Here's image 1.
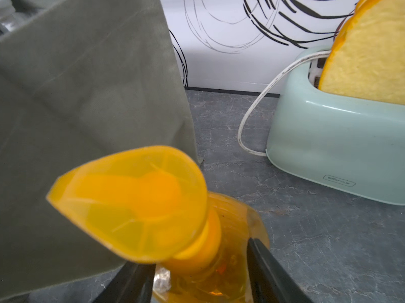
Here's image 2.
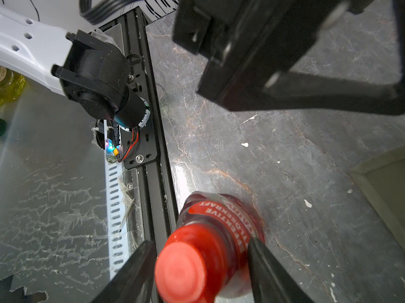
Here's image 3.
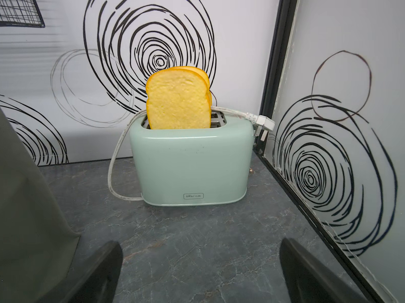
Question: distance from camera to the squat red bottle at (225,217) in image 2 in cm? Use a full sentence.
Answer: The camera sees the squat red bottle at (225,217) in image 2 at a depth of 10.5 cm.

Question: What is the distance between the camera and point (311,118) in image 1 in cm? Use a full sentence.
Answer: Measured from the camera, point (311,118) in image 1 is 21.0 cm away.

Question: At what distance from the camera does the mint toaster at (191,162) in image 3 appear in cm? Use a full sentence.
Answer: The camera is separated from the mint toaster at (191,162) in image 3 by 29.1 cm.

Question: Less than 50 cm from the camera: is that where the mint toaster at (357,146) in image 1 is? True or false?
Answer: True

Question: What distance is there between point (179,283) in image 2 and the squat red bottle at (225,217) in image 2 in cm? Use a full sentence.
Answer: Taking depth into account, point (179,283) in image 2 and the squat red bottle at (225,217) in image 2 are 4.9 cm apart.

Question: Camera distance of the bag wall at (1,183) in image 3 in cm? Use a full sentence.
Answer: The bag wall at (1,183) in image 3 lies at roughly 17.9 cm from the camera.

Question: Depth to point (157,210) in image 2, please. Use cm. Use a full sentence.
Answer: Relative to the camera, point (157,210) in image 2 sits at a depth of 28.8 cm.

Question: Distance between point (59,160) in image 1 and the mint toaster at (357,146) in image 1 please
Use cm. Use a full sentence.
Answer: The direct distance between point (59,160) in image 1 and the mint toaster at (357,146) in image 1 works out to 30.0 cm.

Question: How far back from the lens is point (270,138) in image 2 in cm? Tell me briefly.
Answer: Point (270,138) in image 2 is at a depth of 27.2 cm.

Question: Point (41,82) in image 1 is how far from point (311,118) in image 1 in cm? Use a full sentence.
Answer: Taking depth into account, point (311,118) in image 1 and point (41,82) in image 1 are 25.6 cm apart.

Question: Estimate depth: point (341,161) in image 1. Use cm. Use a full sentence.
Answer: From where the picture was taken, point (341,161) in image 1 is about 23.3 cm away.

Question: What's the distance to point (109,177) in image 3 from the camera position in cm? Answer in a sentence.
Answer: The distance from the camera to point (109,177) in image 3 comes out to 32.7 cm.

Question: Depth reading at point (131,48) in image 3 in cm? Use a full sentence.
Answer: From the look of it, point (131,48) in image 3 is 41.6 cm from the camera.

